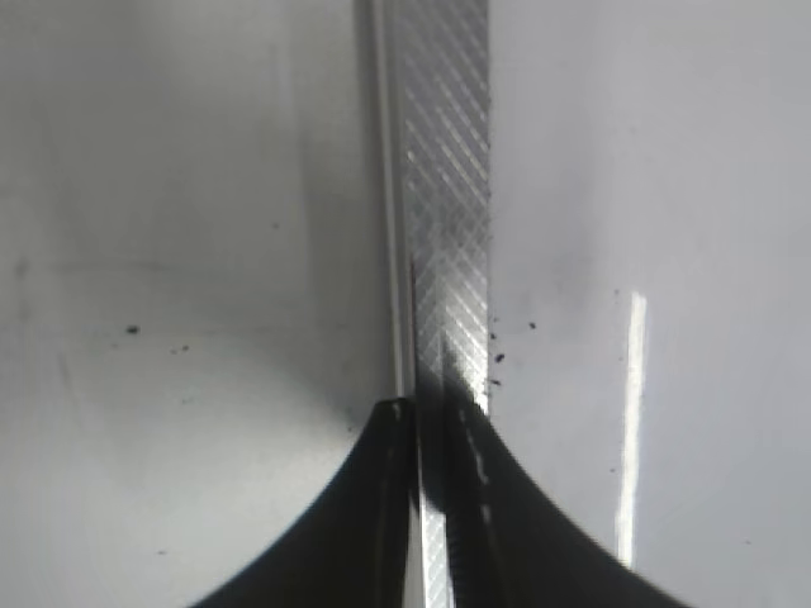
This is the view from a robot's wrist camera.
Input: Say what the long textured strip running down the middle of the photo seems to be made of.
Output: shiny metal, or something metallic-looking
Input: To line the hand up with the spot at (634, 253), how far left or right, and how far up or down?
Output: 4.4 centimeters right; 3.5 centimeters up.
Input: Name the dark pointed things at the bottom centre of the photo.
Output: the gripper's fingertips
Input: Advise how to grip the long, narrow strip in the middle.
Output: pinch it gently across its narrow width
